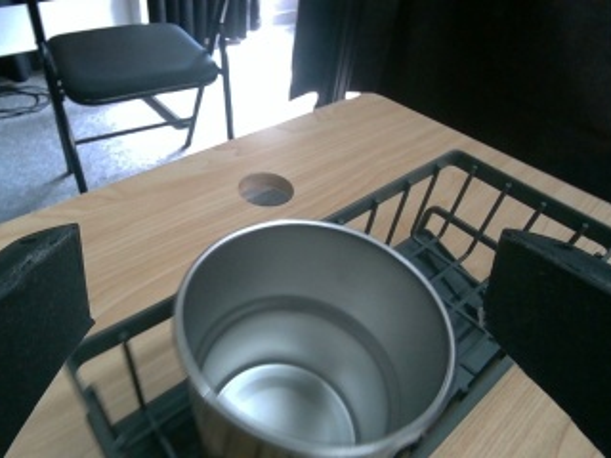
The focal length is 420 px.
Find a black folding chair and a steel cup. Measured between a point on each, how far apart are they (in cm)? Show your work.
Black folding chair: pixel (126, 62), depth ≈ 98.0 cm
Steel cup: pixel (314, 331), depth ≈ 16.5 cm
Gap across the image ≈ 53.7 cm
Depth gap = 98.0 - 16.5 = 81.5 cm
Straight-line distance = √(gap across the image² + depth gap²) = √(53.7² + 81.5²) = 97.6 cm
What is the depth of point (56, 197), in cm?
128.1
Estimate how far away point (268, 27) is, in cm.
251.5
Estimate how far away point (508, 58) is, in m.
1.115
